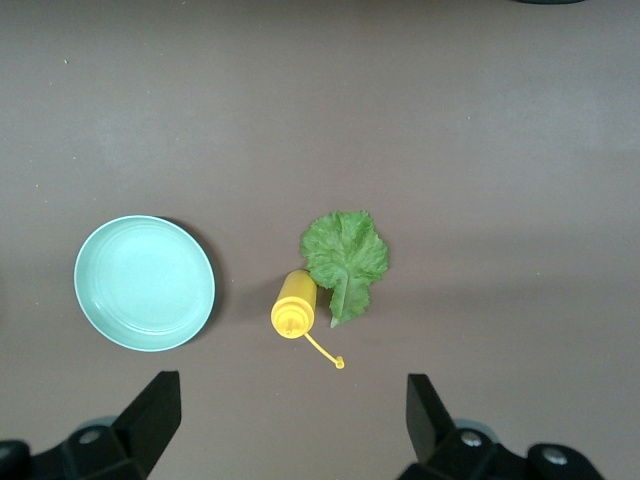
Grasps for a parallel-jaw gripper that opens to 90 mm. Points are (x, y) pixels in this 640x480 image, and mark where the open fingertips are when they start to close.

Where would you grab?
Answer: [[263, 298], [325, 319]]

